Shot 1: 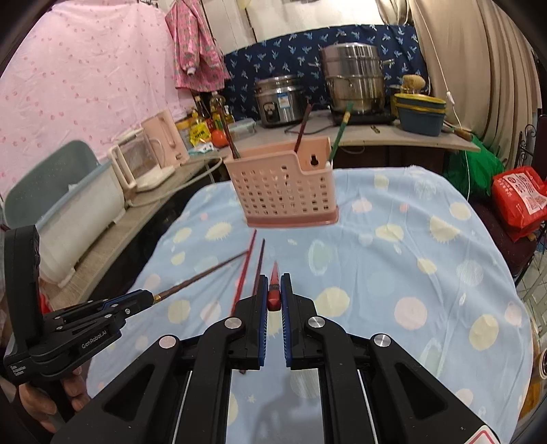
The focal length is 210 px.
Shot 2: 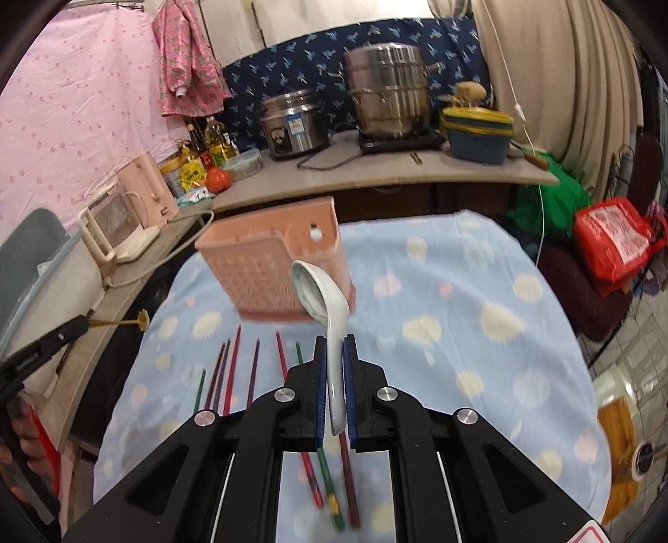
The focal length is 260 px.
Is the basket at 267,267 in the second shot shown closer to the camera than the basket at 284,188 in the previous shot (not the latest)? Yes.
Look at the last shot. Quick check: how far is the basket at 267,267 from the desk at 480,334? About 0.273 m.
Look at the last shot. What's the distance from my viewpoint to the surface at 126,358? About 0.631 m.
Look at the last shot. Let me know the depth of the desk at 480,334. About 0.276 m.
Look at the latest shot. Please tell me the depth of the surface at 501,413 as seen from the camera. About 0.194 m.
